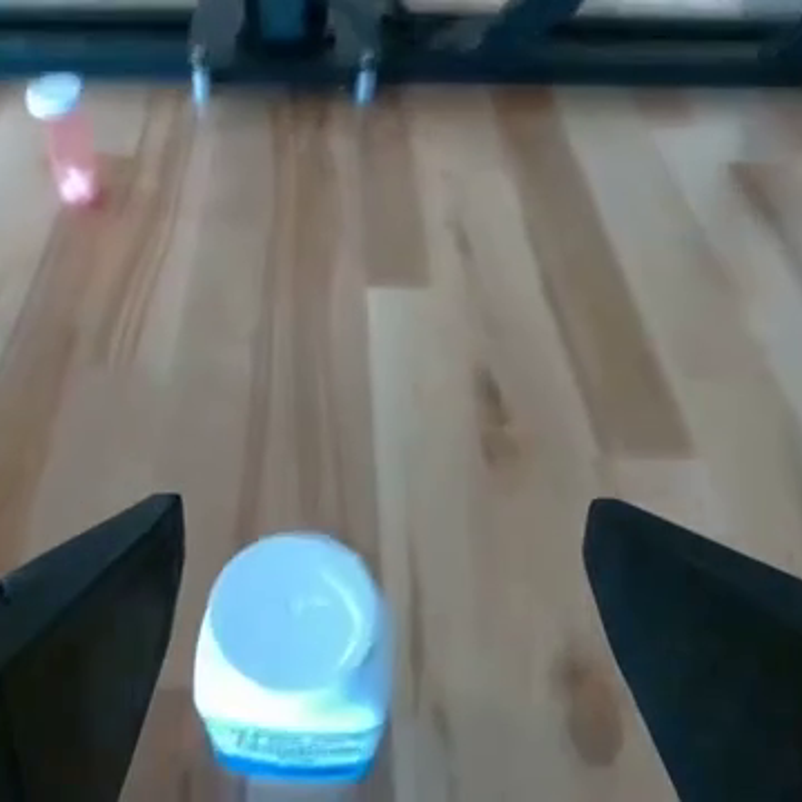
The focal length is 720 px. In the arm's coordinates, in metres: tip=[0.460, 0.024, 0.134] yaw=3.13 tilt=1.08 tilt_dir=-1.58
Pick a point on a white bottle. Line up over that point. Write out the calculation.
White bottle: pixel (297, 644)
Going straight down, the gripper lands at: (377, 721)
Gap right in the image ≈ -0.018 m
Gap up in the image ≈ 0.008 m
Image right, in the arm's axes = (cos(yaw), sin(yaw)) = (cos(3.13), sin(3.13)) = (-1.000, 0.012)
Image up, in the arm's axes = (-sin(yaw), cos(yaw)) = (-0.012, -1.000)
Move = gap right × image right + gap up × image up = -0.018 × (-1.000, 0.012) + 0.008 × (-0.012, -1.000) = (0.018, -0.008) m
Target = tip + move = (0.460, 0.024) + (0.018, -0.008) = (0.478, 0.016) m
Length of the move = √(0.018² + (-0.008)²) = 0.01970 m
Lined up to begin with (within 0.02 m)? 0.01970 < 0.02, so yes
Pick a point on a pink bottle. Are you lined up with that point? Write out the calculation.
Pink bottle: pixel (54, 92)
Going straight down, the gripper lands at: (377, 721)
Gap right in the image ≈ -0.149 m
Gap up in the image ≈ 0.291 m
Image right, in the arm's axes = (cos(yaw), sin(yaw)) = (cos(3.13), sin(3.13)) = (-1.000, 0.012)
Image up, in the arm's axes = (-sin(yaw), cos(yaw)) = (-0.012, -1.000)
Move = gap right × image right + gap up × image up = -0.149 × (-1.000, 0.012) + 0.291 × (-0.012, -1.000) = (0.146, -0.293) m
Target = tip + move = (0.460, 0.024) + (0.146, -0.293) = (0.606, -0.269) m
Length of the move = √(0.146² + (-0.293)²) = 0.327 m
Lined up (within 0.02 m)? 0.327 ≥ 0.02, so no
